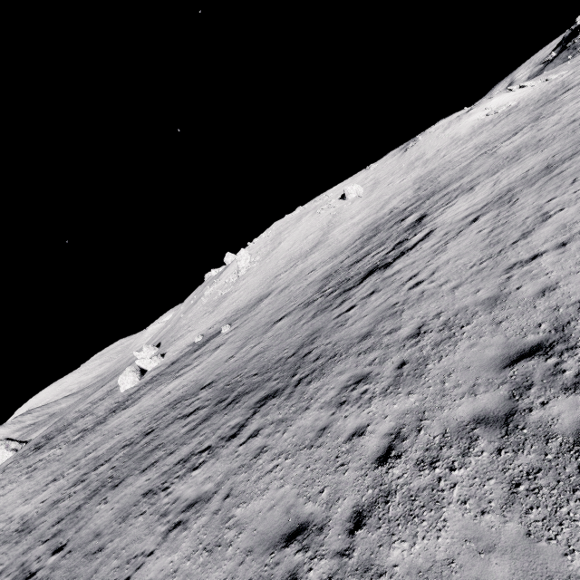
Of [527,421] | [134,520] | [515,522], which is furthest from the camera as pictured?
[134,520]

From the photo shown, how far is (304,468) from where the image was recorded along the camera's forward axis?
6.80 metres

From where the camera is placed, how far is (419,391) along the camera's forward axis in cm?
675

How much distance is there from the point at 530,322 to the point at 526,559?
4796 millimetres

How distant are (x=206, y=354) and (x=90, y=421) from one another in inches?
698

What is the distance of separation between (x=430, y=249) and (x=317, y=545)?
1325 cm

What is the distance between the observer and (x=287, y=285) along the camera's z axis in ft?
104

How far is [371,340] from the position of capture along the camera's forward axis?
10211 millimetres

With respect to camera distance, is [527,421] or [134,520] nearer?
[527,421]

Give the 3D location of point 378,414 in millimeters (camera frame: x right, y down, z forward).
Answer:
(2103, 2966, 6902)

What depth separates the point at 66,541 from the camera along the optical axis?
10977 mm

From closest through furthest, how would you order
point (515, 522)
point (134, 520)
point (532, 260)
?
1. point (515, 522)
2. point (532, 260)
3. point (134, 520)

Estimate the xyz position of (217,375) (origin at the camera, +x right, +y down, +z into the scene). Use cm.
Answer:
(-451, 536, 1814)

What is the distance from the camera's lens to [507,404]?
17.1 feet

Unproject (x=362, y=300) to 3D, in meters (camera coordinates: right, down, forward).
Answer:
(3.52, 0.51, 14.18)

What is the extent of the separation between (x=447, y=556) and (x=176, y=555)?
6.29 m

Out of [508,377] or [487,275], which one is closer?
[508,377]

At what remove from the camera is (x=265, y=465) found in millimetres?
7777

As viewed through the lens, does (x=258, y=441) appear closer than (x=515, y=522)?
No

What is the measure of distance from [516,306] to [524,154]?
18.6 meters

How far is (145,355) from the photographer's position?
49219mm

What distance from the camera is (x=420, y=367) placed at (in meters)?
7.45

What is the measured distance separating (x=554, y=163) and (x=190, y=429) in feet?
72.3
